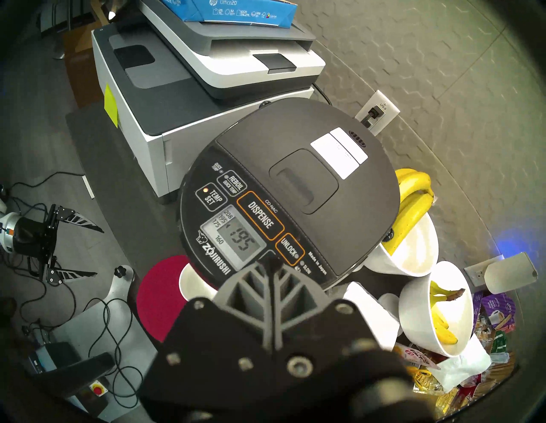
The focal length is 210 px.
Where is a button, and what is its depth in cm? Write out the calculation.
Position in the image: (287, 245)
Endpoints: (280, 238), (299, 259)
Apparent size = sqrt((299 - 280)^2 + (259 - 238)^2) = 28 px
Physical size: about 2.3 cm
Distance from the camera = focal length * physical size / apparent size = 210 * 2.3 / 28 = 17.2 cm
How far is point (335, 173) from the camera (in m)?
0.21
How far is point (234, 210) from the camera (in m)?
0.17
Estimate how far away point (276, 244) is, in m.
0.16
